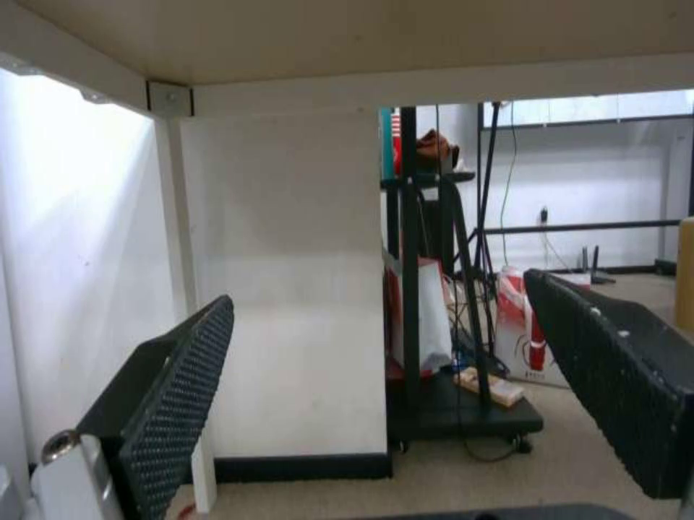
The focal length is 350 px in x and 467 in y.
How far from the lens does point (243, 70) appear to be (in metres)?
0.614

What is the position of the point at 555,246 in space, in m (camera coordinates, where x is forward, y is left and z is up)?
(2.881, -1.683, 0.111)

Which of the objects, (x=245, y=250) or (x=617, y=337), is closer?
(x=617, y=337)

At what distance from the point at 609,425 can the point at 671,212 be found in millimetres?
3744

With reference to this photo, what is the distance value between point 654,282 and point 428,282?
257.1 centimetres

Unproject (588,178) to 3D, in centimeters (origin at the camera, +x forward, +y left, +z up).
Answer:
(285.7, -194.3, 52.7)

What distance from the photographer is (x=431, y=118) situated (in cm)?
272.2

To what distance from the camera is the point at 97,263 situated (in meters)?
0.854

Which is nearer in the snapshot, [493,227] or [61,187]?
[61,187]

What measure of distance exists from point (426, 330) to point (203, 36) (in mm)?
824

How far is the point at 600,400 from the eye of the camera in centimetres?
8.5

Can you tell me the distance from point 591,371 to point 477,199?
2746 mm

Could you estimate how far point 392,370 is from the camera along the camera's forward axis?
3.768 ft

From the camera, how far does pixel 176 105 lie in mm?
671

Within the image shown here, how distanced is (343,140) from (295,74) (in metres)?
0.188

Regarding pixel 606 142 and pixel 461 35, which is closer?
pixel 461 35

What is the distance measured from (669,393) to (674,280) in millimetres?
3515

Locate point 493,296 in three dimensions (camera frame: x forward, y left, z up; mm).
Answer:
(1772, -720, -120)

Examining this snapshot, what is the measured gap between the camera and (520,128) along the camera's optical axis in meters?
2.643

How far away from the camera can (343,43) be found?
0.536m

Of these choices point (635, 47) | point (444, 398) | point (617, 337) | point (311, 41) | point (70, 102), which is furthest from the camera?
point (444, 398)

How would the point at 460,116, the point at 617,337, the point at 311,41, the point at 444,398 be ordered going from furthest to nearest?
the point at 460,116, the point at 444,398, the point at 311,41, the point at 617,337

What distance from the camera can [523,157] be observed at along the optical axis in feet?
9.348
